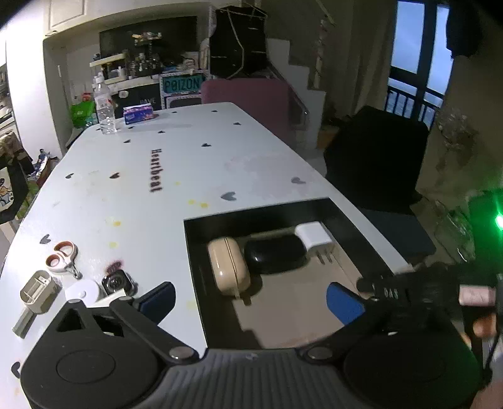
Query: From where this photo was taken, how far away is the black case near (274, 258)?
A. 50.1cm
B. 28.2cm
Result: B
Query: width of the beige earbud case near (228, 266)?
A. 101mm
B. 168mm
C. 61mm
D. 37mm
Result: D
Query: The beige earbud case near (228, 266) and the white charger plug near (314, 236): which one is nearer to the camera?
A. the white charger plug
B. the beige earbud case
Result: B
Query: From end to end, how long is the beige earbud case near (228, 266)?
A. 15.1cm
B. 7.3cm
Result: B
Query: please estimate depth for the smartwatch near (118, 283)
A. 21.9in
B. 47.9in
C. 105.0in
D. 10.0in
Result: D
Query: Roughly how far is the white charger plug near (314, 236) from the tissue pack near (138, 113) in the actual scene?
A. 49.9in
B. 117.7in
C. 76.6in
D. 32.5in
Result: D
